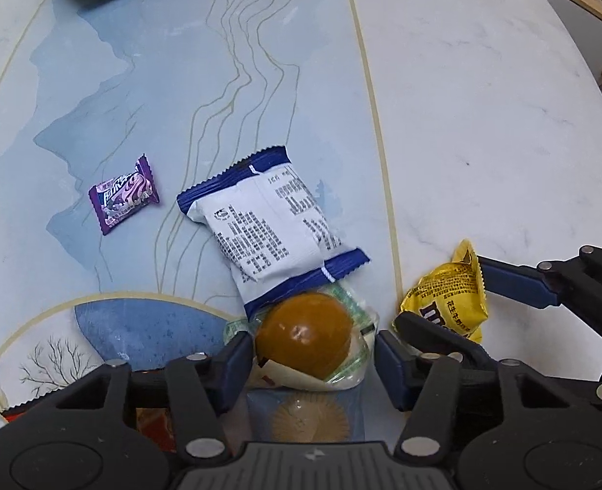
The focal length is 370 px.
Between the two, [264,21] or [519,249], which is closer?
[519,249]

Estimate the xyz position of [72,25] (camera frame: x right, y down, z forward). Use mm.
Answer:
(-191, -183, 220)

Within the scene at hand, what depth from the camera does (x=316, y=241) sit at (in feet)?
0.586

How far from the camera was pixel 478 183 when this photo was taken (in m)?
0.227

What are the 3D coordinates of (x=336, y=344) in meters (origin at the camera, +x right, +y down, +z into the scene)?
(0.014, 0.040, 0.144)

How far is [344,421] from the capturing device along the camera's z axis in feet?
0.523

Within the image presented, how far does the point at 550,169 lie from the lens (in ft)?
0.801

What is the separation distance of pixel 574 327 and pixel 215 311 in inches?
9.63

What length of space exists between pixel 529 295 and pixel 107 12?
35.6 centimetres

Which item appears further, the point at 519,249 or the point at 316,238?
the point at 519,249

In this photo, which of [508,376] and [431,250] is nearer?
[508,376]

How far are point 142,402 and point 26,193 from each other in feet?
0.566

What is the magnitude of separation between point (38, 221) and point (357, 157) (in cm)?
19.8

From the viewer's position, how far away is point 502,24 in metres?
0.297

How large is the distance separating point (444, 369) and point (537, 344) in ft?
0.536

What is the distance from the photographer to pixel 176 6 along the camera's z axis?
236 millimetres

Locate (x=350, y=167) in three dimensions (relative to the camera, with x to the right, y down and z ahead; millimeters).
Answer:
(29, -46, 214)

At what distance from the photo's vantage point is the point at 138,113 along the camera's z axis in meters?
0.205

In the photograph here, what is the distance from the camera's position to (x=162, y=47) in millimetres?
222

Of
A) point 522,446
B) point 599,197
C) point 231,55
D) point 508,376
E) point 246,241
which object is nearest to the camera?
point 522,446

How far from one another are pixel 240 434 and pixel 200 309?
0.217ft

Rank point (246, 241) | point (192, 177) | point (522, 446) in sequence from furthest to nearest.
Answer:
1. point (192, 177)
2. point (246, 241)
3. point (522, 446)

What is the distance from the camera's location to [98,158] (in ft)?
0.633
